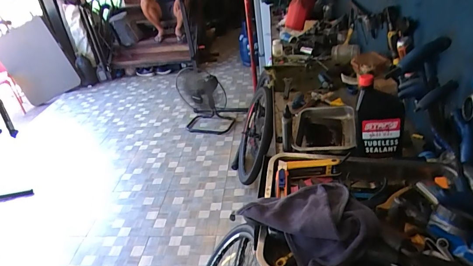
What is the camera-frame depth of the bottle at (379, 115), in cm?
77.0
